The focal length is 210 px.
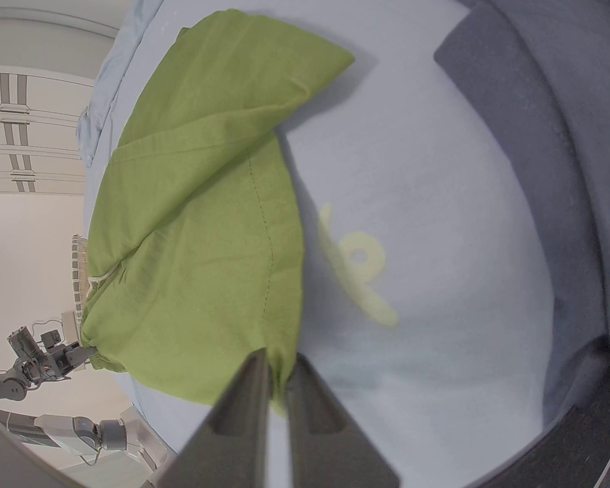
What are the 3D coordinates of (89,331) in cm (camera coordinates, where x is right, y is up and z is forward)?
(-34.6, -14.8, 22.9)

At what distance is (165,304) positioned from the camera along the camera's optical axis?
0.495 ft

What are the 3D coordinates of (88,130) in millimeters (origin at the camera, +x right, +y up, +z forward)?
(-921, 510, 573)

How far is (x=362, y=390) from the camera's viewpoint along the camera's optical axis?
79mm

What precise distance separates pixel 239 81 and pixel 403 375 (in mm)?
161

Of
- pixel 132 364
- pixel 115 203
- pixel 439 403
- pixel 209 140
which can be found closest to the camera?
pixel 439 403

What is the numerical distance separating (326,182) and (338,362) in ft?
0.247

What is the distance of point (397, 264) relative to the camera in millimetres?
73

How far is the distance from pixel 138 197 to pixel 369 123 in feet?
0.588

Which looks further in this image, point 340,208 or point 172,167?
point 172,167

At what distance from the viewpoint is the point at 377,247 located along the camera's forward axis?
77 mm

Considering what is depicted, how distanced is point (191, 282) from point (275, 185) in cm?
8.8

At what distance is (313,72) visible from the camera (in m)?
0.077

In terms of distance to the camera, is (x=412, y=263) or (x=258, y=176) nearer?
(x=412, y=263)

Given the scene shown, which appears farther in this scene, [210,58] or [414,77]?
[210,58]

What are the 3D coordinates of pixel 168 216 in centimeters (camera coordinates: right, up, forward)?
(-10.5, 2.1, 14.4)

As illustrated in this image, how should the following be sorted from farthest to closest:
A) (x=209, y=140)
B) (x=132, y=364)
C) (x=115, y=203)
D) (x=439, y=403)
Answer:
(x=132, y=364), (x=115, y=203), (x=209, y=140), (x=439, y=403)

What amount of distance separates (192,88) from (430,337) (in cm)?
19.8

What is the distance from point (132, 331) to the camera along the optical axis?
19.0 centimetres

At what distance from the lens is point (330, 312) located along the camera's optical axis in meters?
0.087

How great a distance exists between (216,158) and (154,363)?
206 millimetres

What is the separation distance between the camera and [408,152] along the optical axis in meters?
0.070

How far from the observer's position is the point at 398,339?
73 mm
